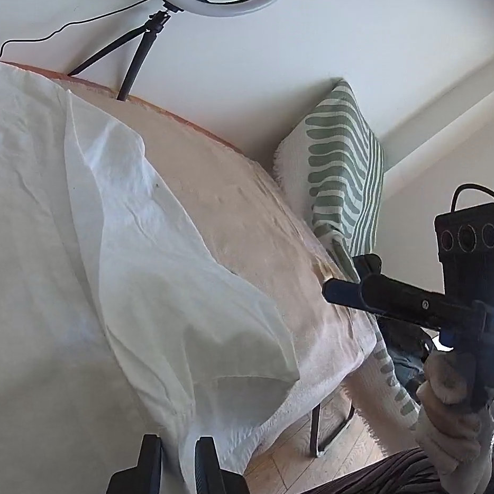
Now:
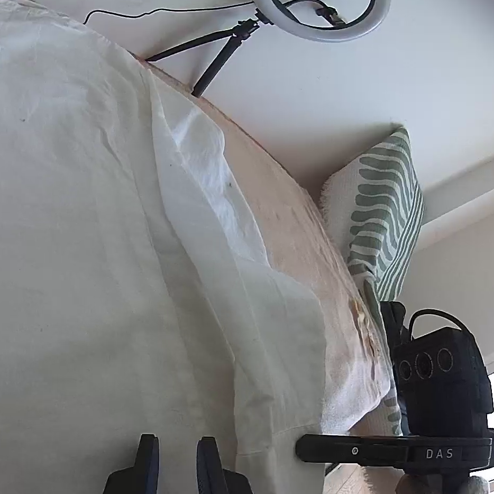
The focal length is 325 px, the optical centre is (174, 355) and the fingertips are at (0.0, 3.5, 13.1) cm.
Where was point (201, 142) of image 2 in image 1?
[120, 151]
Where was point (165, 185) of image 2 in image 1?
[76, 214]
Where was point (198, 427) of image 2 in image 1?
[136, 427]
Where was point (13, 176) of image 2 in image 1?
out of view
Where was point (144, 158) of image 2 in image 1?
[61, 188]
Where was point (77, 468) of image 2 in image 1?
[34, 478]
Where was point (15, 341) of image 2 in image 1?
out of view
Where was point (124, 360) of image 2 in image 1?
[58, 384]
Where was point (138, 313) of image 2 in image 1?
[66, 341]
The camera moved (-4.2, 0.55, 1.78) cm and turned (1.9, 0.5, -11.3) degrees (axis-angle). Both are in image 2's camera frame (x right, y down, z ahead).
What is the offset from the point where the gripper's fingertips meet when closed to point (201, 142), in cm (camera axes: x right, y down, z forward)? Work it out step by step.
Match in image 1: (120, 151)
Lens distortion: too large to triangulate
Depth ≈ 25.0 cm
Right of the camera ≈ 2.5 cm
Down from the camera ≈ -19.5 cm
From the fingertips = (right, down, depth) - fingertips = (2.5, -19.5, 25.0) - (0.0, 3.5, 13.1) = (2.5, -23.0, 11.9) cm
Would closing now pinch that exact spot? no
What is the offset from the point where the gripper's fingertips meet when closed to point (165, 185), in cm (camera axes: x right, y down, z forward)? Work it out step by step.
Match in image 1: (76, 214)
Lens distortion: too large to triangulate
Depth ≈ 20.3 cm
Right of the camera ≈ -0.6 cm
Down from the camera ≈ -11.8 cm
From the fingertips = (right, down, depth) - fingertips = (-0.6, -11.8, 20.3) - (0.0, 3.5, 13.1) = (-0.6, -15.3, 7.2) cm
Would closing now pinch that exact spot? no
